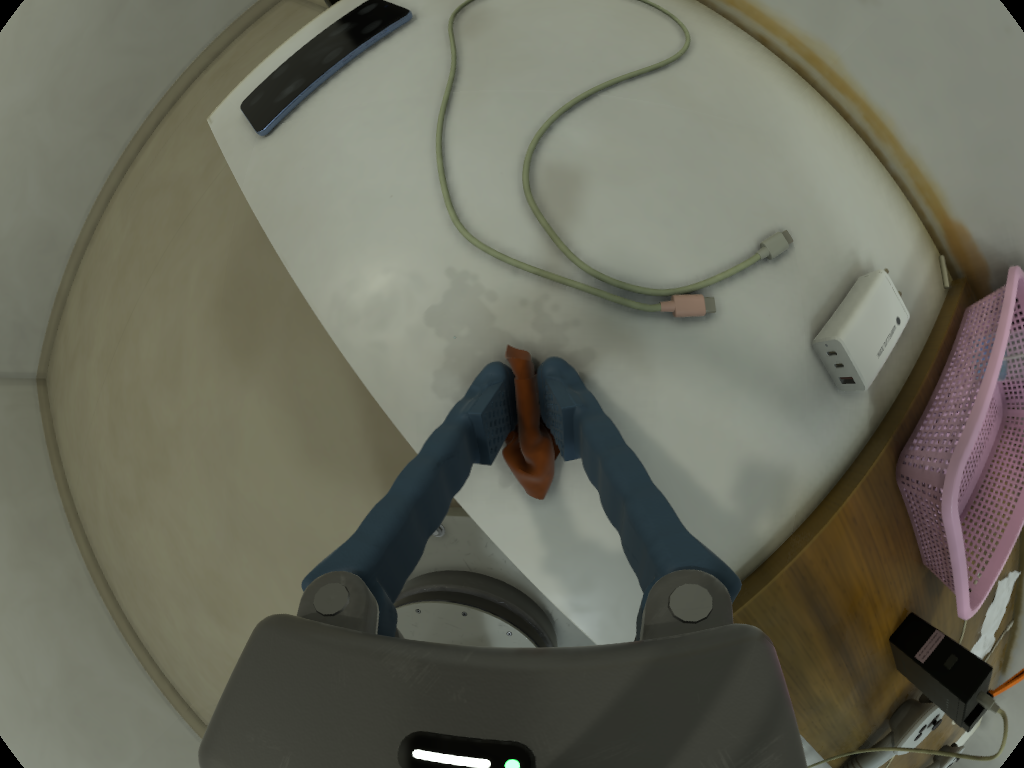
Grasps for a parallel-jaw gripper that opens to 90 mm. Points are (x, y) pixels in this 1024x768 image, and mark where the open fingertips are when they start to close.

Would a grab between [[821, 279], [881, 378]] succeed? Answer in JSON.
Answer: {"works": true}

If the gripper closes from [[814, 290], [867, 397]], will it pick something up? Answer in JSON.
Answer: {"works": true}

